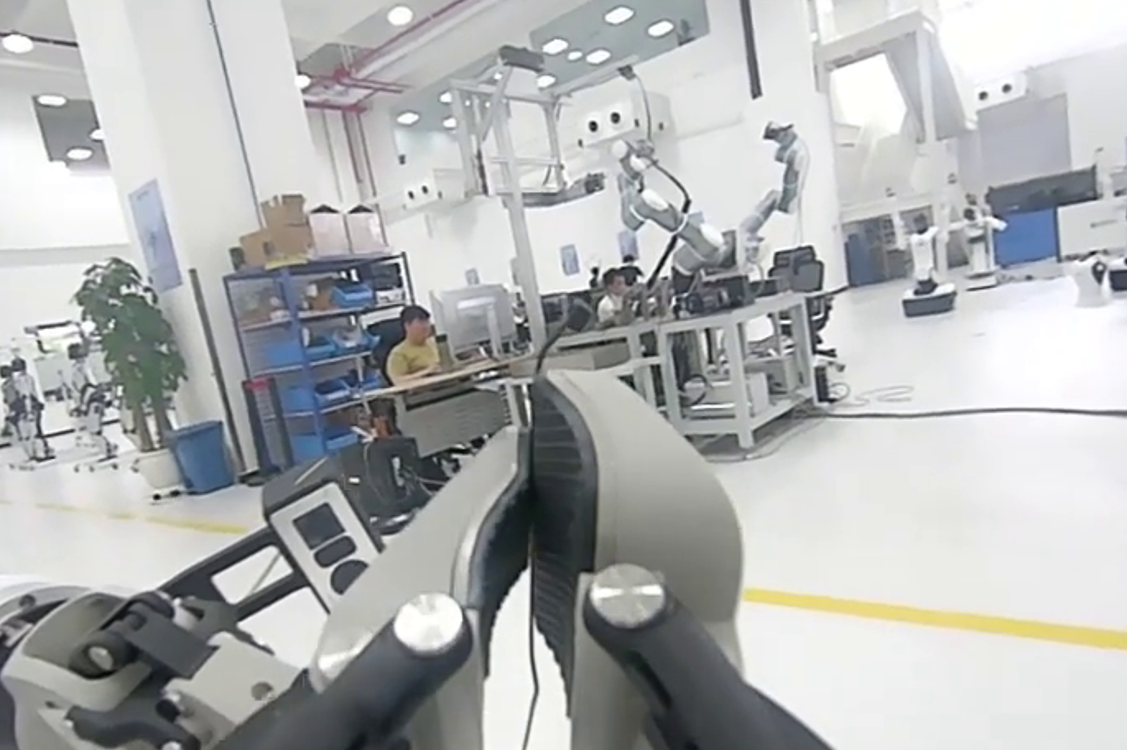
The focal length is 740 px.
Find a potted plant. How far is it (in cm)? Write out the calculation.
Location: (137, 341)
Edges: (102, 261), (170, 436)
Span in pixels = sqrt((170 - 102)**2 + (436 - 261)**2) = 188 px
Actual span ~ 136.3 cm
Distance = focal length * actual span / span in pixels = 740 * 136.3 / 188 = 536.5 cm
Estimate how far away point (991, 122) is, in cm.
669.0
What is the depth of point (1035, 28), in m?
6.526
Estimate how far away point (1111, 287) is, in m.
5.910
